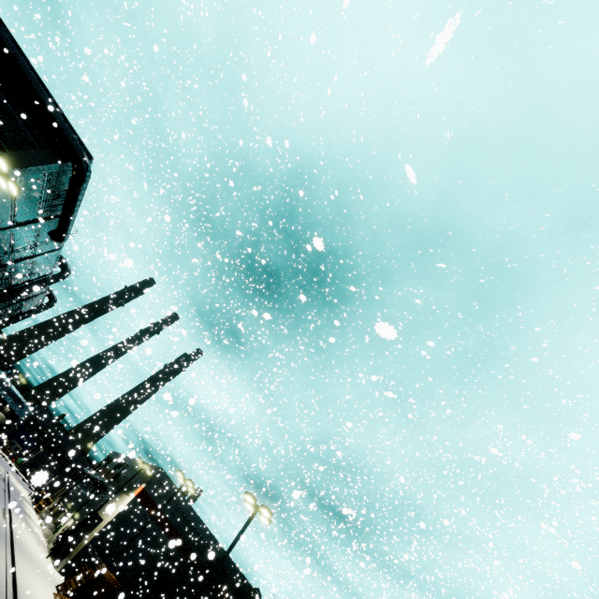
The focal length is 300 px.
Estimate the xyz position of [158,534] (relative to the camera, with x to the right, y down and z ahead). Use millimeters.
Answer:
(-15491, 25887, 32938)

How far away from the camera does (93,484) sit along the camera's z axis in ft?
128

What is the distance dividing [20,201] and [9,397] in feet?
265

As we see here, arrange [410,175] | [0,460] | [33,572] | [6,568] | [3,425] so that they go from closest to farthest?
1. [410,175]
2. [6,568]
3. [33,572]
4. [0,460]
5. [3,425]

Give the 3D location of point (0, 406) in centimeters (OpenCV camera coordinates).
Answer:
(-7482, 2681, 7494)

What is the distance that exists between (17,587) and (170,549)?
69.4 ft

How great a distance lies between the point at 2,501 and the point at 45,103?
37.8 meters

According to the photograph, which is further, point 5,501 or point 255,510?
point 5,501

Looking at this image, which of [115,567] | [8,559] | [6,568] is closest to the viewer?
[6,568]

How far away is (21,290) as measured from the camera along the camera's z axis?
105 ft

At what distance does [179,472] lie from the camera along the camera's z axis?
84.0 feet

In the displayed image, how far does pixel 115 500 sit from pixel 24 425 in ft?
194

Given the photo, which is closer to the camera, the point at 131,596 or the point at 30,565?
the point at 30,565

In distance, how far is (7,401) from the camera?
72375mm

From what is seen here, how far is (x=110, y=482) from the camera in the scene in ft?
129

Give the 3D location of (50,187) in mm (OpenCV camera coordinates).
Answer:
(-17268, -7743, 20734)

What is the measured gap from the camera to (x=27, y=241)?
26.3 meters

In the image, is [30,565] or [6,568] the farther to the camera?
[30,565]

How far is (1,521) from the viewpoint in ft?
80.6

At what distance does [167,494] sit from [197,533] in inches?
250

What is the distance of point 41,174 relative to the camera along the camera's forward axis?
63.1 feet

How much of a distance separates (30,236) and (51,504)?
41.2 m

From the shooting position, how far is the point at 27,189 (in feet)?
65.1
